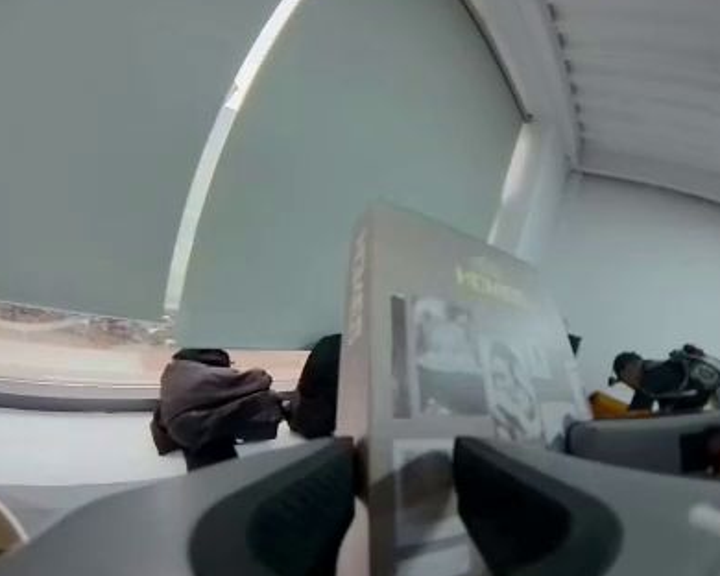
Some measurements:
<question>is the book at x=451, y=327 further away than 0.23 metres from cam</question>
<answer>No</answer>
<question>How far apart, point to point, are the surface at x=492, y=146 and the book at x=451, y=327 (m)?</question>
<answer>1.87 metres</answer>
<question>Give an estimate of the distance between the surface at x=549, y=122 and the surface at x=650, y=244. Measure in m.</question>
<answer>1.46 metres</answer>
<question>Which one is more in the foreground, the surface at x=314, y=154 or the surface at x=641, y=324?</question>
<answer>The surface at x=314, y=154</answer>
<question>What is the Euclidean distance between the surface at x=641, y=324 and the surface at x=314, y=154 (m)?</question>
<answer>2.78 metres</answer>
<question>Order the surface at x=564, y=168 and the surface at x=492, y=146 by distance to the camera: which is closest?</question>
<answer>The surface at x=492, y=146</answer>
